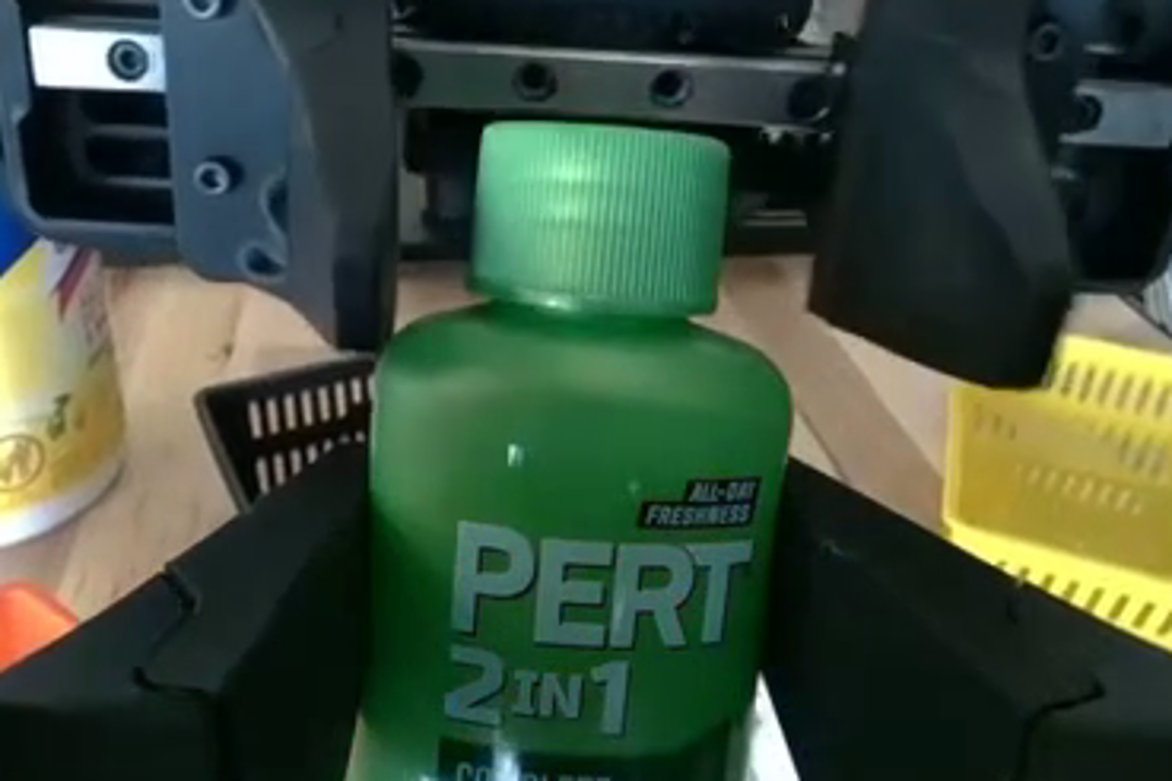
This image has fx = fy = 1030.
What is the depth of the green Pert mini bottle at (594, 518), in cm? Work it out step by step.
Real span ≈ 3.6 cm
Endpoints: (373, 502), (772, 532)
Apparent span = √((772 - 373)² + (532 - 502)²) = 400 px
Depth = focal length · real span / apparent span = 1030 · 3.6 / 400 = 9.3 cm
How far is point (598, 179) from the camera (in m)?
0.091
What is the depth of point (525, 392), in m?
0.087
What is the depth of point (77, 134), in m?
0.165
